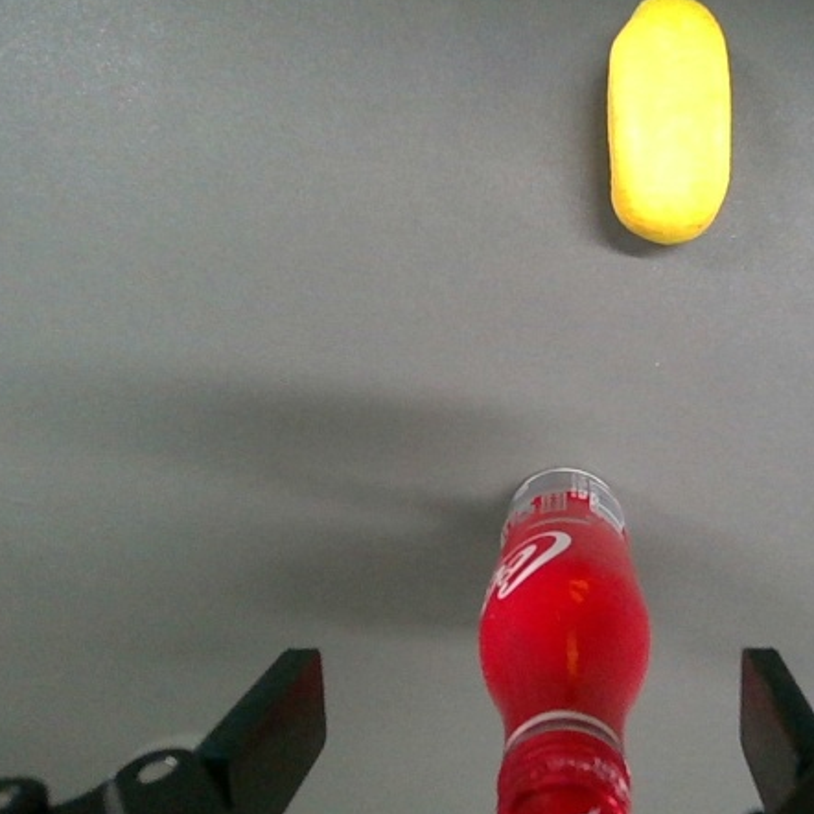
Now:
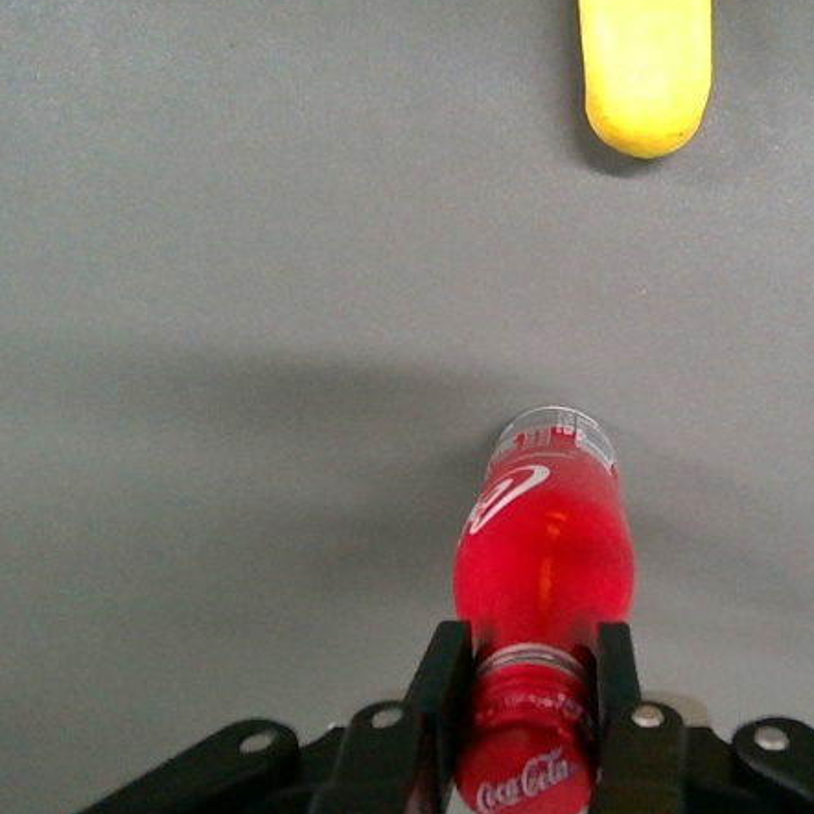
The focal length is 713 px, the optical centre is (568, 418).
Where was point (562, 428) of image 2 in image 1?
[576, 492]
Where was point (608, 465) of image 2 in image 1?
[620, 528]
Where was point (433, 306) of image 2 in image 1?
[458, 371]
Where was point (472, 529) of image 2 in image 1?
[499, 594]
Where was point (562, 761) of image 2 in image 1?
out of view
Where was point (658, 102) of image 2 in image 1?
[679, 198]
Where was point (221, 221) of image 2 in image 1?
[262, 286]
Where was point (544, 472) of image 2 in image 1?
[565, 540]
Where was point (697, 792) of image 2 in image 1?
on the gripper
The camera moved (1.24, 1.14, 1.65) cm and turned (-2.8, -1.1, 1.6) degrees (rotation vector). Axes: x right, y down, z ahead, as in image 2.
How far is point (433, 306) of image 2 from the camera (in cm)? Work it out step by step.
Match in image 1: (458, 371)
Lens distortion: small
With the camera's turn undone = (458, 371) rotated by (2.8, 1.1, -1.6) degrees = (470, 339)
Disparity in x = 470 - 433 = 37 px
Pixels from centre = 470 - 568 = -98 px
Depth = (focal length * move right - pixels from centre * move ahead) / disparity = (713 * 1.24 - (-98) * 1.65) / 37 = (884.12 - (-161.7)) / 37 = 1045.82 / 37 = 28.3 cm
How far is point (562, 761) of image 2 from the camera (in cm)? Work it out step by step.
Match in image 1: out of view, so can't triangulate
Depth by eye ~ 12.3 cm
